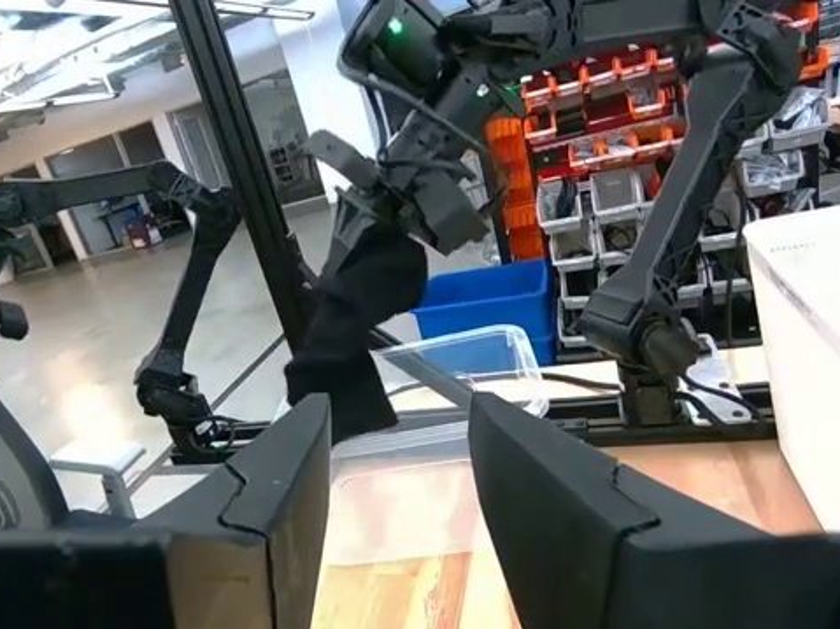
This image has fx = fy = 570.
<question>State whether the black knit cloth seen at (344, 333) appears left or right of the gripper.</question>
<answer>Left.</answer>
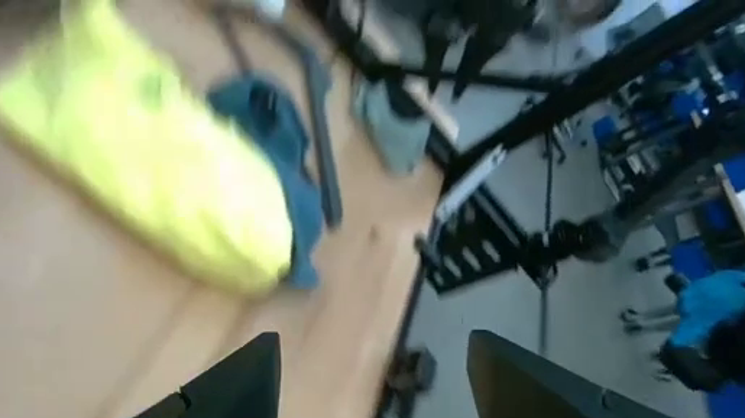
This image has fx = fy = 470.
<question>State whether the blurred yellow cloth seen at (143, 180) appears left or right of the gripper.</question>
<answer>Left.</answer>
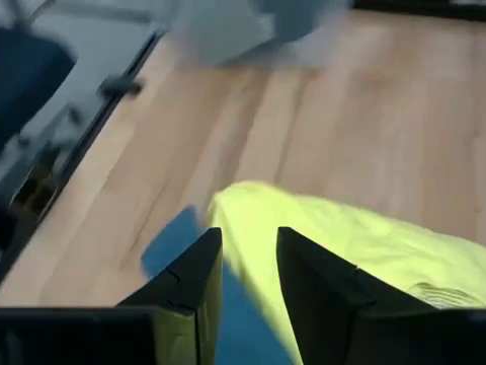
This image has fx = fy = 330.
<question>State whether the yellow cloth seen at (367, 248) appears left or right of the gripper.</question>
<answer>Right.</answer>
